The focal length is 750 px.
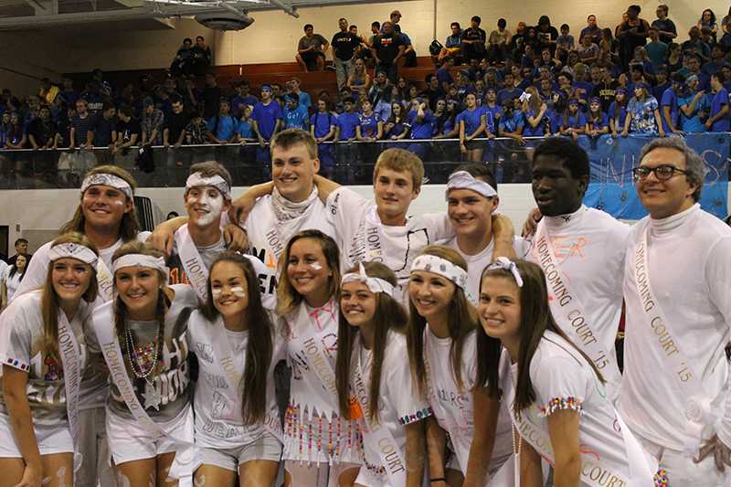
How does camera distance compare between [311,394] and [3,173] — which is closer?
[311,394]

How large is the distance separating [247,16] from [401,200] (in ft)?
44.7

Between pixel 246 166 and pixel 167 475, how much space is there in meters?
7.45

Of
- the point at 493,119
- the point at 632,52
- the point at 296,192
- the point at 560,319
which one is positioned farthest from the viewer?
the point at 632,52

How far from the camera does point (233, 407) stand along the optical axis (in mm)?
4297

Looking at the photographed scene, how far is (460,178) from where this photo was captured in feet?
14.3

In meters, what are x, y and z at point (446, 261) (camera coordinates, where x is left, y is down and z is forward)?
(-0.42, 0.10, 3.92)

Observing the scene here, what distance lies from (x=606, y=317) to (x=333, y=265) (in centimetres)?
153

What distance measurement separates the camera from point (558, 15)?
19641mm

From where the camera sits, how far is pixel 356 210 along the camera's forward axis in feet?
15.9

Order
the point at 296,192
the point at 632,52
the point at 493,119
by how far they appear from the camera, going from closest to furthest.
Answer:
the point at 296,192, the point at 493,119, the point at 632,52

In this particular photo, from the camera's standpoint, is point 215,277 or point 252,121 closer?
point 215,277

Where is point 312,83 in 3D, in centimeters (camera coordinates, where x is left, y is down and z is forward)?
(137, -409, 1925)

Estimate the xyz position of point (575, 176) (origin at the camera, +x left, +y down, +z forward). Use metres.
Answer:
(-1.14, -0.36, 4.10)

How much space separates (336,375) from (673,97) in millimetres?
9705

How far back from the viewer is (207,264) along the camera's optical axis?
187 inches

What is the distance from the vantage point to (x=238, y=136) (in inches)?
525

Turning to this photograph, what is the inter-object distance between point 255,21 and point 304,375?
65.3ft

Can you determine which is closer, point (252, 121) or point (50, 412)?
point (50, 412)

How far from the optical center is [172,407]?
431 cm

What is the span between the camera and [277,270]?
4.67 m

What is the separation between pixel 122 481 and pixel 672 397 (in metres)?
2.94

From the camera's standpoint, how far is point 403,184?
4527 mm
